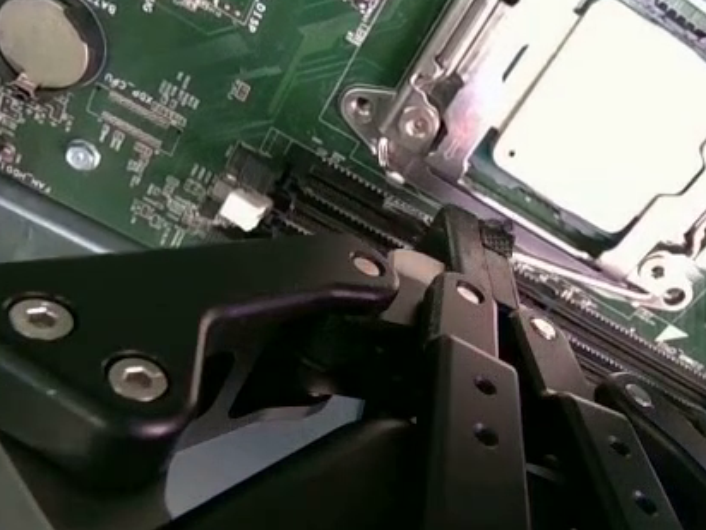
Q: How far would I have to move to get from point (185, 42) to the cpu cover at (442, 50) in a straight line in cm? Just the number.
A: 6
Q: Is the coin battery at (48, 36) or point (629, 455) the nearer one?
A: point (629, 455)
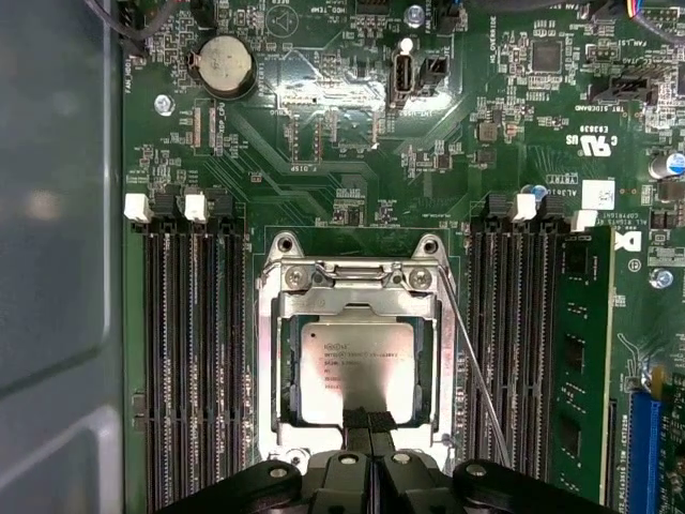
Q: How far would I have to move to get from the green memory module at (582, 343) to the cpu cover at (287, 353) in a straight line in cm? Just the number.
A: 11
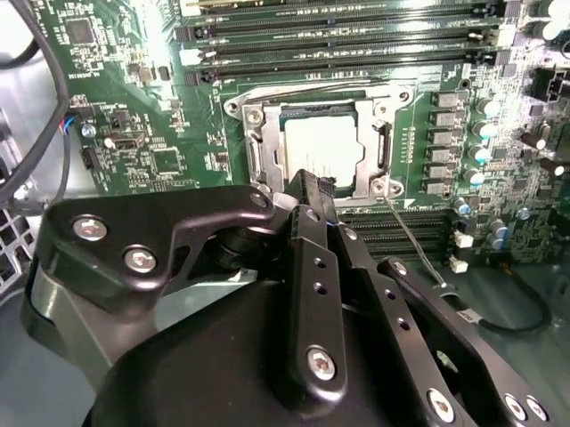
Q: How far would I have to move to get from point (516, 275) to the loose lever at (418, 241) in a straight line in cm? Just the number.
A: 7
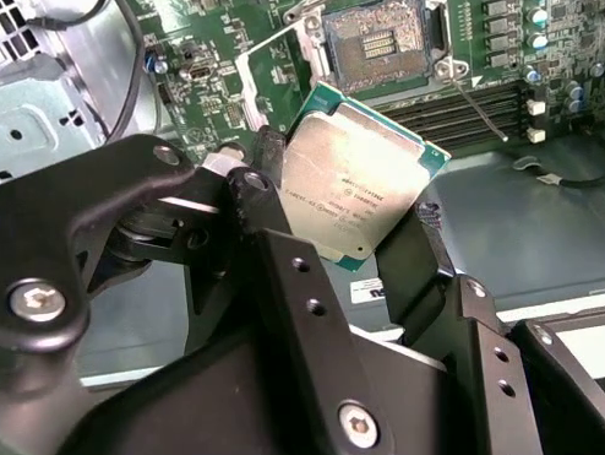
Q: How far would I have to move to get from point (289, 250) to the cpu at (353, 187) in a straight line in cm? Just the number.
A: 6
